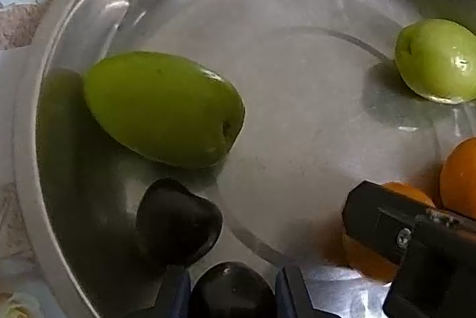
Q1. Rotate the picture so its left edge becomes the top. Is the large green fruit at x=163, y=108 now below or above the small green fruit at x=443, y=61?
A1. above

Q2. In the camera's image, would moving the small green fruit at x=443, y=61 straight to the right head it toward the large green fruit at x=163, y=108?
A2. no

